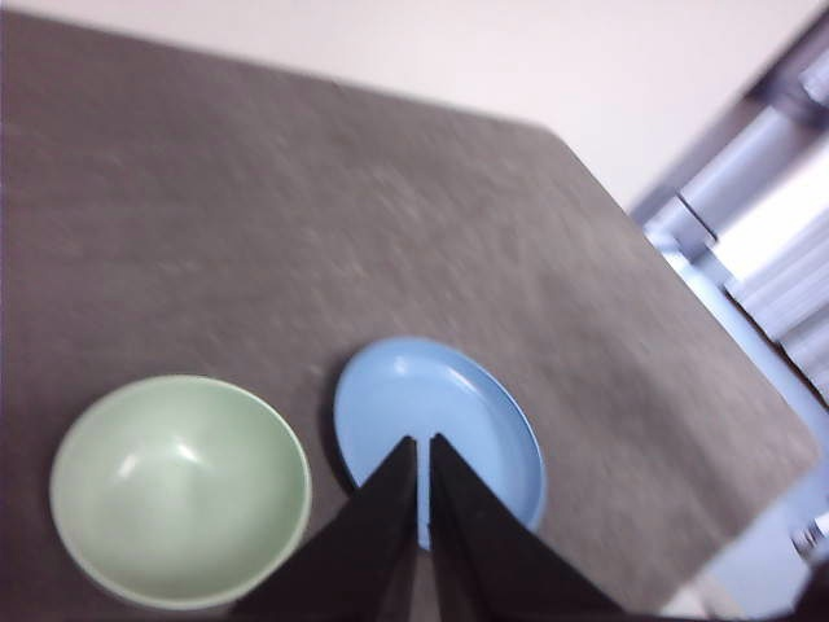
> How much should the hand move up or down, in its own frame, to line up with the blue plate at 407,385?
Down 18.0 centimeters.
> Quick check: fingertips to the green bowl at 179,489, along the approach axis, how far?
21.2 centimeters.
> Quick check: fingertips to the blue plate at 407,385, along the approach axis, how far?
37.3 centimeters.
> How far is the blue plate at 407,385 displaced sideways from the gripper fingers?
Left 1.7 centimeters.
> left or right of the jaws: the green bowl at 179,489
Left.
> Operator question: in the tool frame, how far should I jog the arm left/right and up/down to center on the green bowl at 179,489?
Left 15.9 centimeters, then down 17.0 centimeters.
